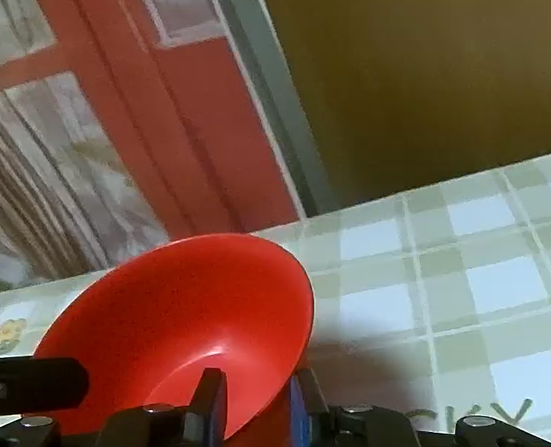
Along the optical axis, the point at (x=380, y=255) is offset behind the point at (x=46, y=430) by 24.3 centimeters.
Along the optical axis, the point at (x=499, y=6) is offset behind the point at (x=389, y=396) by 12.6 centimeters.
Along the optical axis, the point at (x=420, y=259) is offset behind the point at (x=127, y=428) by 22.3 centimeters.
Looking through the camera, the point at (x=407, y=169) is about 44.2 centimeters away.
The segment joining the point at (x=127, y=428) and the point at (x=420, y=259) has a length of 24.7 centimeters.
